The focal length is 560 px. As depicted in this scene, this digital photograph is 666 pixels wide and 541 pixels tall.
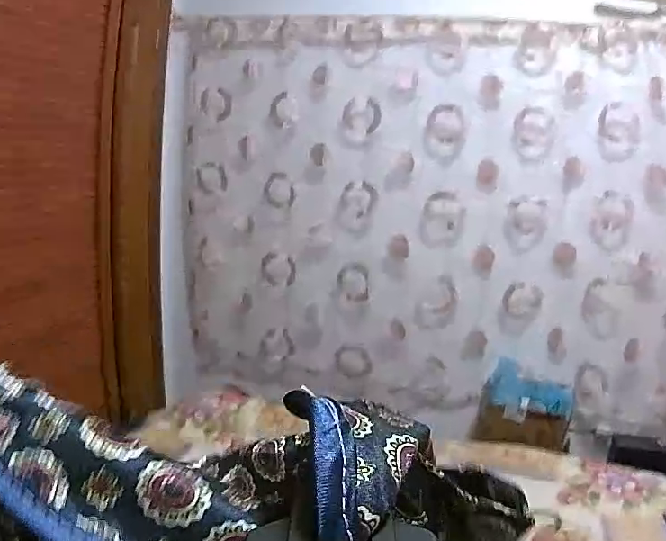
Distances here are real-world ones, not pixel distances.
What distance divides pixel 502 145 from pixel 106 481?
1978 mm

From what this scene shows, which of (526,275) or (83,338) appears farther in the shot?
(526,275)

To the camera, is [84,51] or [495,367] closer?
[84,51]

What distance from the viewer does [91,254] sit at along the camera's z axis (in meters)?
1.32

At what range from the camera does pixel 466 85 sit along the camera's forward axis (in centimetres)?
194.3

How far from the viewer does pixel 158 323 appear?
2.33 metres

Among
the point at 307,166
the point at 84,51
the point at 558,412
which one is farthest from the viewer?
the point at 307,166

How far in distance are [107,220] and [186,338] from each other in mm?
1196

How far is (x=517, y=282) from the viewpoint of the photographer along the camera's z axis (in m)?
1.96

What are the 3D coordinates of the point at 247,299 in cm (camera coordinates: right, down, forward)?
(-35.0, 11.6, 232.8)

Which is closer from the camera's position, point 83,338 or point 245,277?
point 83,338

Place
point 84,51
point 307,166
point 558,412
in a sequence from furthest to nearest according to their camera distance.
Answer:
point 307,166 → point 558,412 → point 84,51

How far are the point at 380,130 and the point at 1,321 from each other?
57.97 inches

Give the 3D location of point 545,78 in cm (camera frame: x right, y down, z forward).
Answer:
(74.6, -70.0, 184.3)

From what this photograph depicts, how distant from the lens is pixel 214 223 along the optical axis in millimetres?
2347

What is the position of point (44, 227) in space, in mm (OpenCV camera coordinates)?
(-644, -112, 1158)

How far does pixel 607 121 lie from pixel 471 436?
1.27m

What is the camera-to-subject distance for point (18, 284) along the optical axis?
1.09 metres

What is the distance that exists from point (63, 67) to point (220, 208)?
1218 millimetres

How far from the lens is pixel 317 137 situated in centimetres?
214.6

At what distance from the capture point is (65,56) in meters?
1.13

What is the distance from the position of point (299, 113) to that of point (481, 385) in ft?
4.08

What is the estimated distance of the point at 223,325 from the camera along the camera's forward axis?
238.9cm
